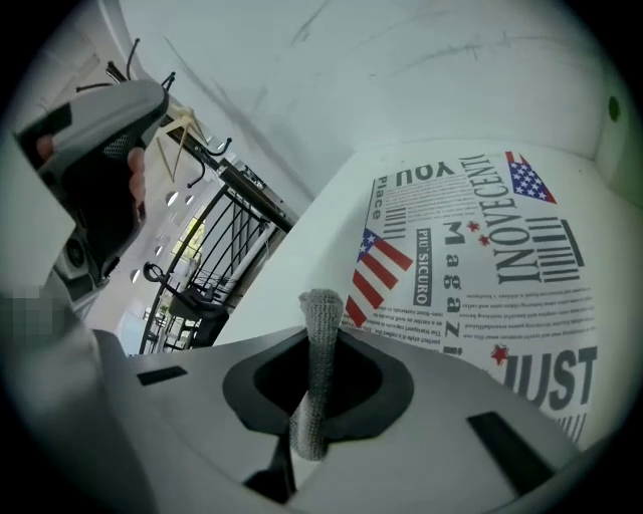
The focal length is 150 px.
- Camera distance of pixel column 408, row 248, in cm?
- 10.6 cm
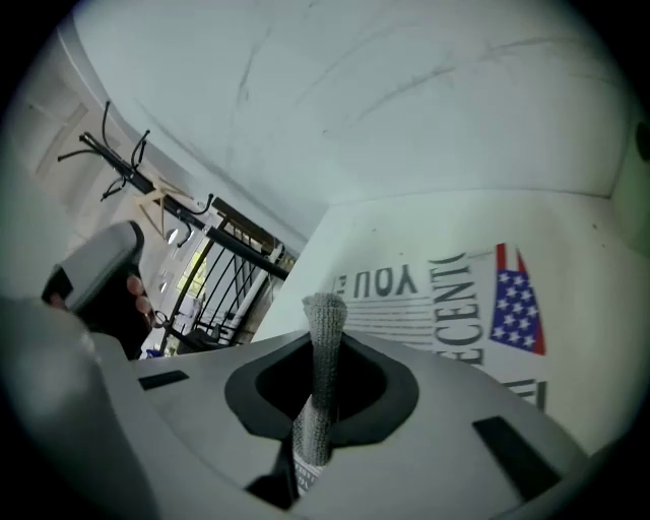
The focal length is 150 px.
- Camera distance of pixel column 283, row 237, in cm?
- 100.2 cm
